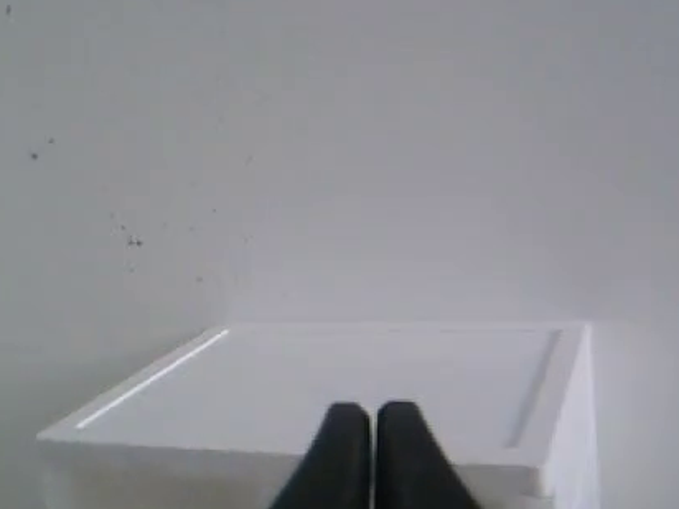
- The spot at (246, 453) — depth?
A. 38.0 inches
B. 10.7 inches
C. 20.2 inches
D. 71.5 inches
- C
- Guess how far the spot at (465, 74) is from the lens.
A. 25.1 inches
B. 15.6 inches
- A
- Could you estimate how far the spot at (330, 443) is from the camera?
A. 4.0 inches
B. 8.7 inches
C. 42.1 inches
D. 19.2 inches
- A
- Could you work out the distance between the spot at (129, 14) and the spot at (465, 74)?
A. 6.3 inches
B. 12.5 inches
- B
